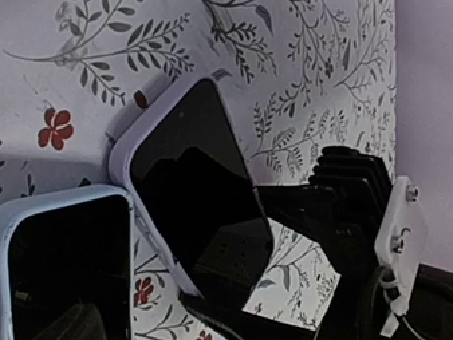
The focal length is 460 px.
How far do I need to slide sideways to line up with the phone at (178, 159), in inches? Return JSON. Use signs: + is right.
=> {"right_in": -1.7}
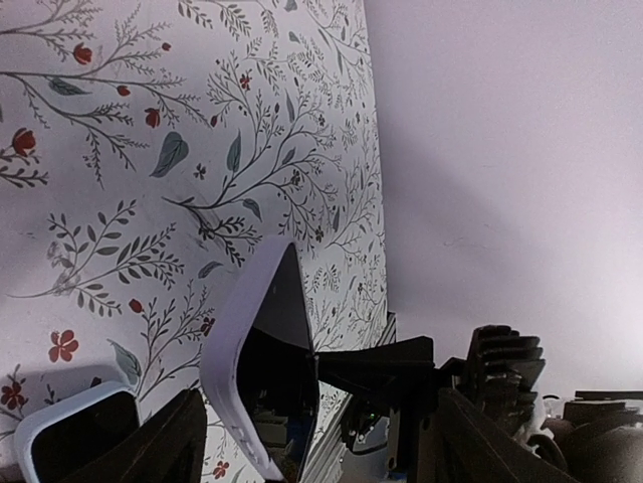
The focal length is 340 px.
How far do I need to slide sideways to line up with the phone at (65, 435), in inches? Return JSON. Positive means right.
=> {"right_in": -4.3}
